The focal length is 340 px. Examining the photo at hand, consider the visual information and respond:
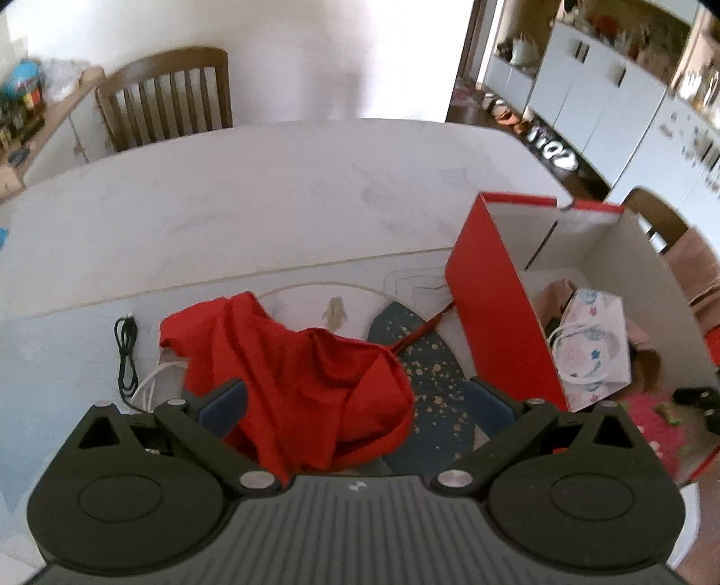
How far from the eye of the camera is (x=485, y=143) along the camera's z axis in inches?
19.80

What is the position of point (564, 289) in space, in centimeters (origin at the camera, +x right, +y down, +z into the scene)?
(20.4, -1.1, 28.6)

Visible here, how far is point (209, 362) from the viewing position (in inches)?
8.52

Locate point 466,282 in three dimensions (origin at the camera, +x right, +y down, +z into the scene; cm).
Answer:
(9.7, -1.6, 28.9)

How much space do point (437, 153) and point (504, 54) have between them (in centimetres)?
269.9

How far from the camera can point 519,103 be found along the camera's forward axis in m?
2.118

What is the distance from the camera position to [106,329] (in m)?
0.272

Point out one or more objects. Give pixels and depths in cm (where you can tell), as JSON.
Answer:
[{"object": "crumpled red cloth", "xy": [306, 374], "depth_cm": 23.0}, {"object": "coiled black cable", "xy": [126, 351]}, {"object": "dark blue speckled mat", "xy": [432, 383], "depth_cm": 27.6}, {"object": "white table", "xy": [270, 203], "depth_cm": 37.7}, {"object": "red-and-white cardboard box", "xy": [500, 315], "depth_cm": 23.1}]

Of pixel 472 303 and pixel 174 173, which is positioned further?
pixel 174 173

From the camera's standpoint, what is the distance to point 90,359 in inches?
9.91

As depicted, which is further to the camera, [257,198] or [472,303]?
[257,198]

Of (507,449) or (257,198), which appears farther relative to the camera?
(257,198)

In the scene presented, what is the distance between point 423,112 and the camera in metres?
1.204

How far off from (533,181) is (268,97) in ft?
3.140

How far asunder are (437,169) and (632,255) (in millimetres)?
285

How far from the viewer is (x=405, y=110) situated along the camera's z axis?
1.186 m

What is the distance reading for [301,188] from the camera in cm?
39.4

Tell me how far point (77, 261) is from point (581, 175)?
8.392ft
